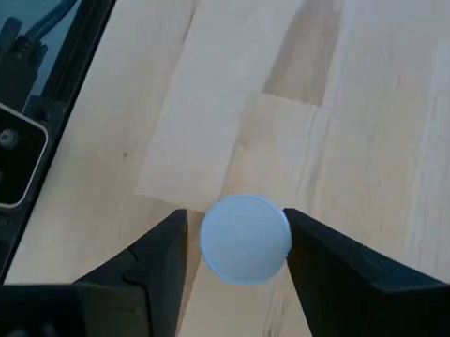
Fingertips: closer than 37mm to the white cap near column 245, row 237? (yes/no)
yes
